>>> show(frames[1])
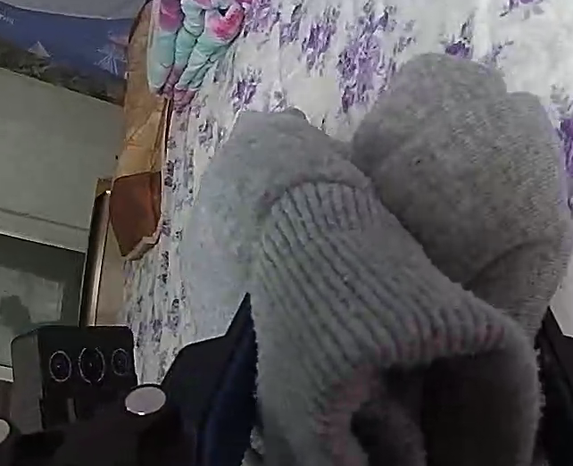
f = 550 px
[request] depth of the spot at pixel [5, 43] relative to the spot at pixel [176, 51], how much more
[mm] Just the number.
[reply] 1034
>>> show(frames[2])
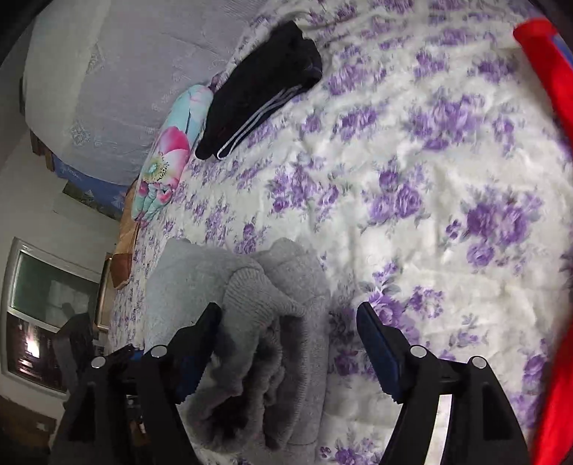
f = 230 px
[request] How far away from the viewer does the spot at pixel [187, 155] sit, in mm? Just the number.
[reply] 600
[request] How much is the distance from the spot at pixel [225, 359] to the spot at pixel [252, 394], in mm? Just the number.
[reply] 25
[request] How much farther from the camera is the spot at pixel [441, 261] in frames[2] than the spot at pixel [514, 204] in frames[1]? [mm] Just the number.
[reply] 23
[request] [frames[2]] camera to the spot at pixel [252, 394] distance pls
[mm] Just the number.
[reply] 97
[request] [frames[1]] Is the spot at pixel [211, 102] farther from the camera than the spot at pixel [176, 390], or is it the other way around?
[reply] spot at pixel [211, 102]
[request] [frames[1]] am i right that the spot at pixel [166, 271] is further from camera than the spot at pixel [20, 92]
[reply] nope
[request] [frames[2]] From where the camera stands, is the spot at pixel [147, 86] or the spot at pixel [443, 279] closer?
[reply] spot at pixel [443, 279]
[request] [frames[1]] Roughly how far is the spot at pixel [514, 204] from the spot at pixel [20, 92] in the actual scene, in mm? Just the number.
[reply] 2138
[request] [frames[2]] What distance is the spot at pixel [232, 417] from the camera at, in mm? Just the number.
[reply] 89
